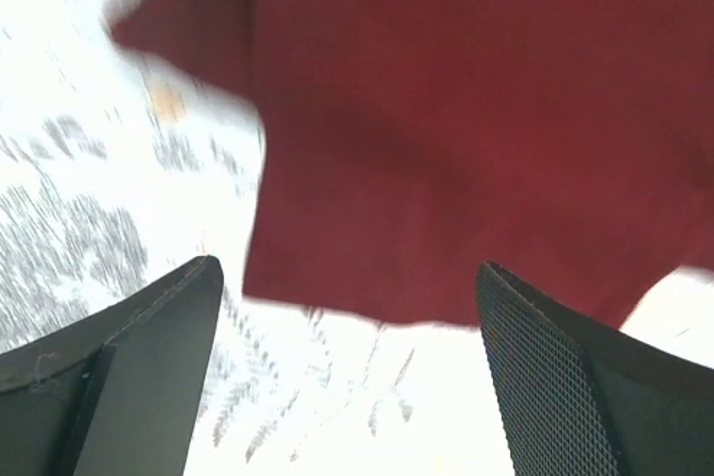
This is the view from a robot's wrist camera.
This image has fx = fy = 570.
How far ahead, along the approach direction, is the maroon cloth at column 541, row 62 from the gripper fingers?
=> 11.6 centimetres
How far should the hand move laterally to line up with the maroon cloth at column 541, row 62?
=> right by 8.1 centimetres
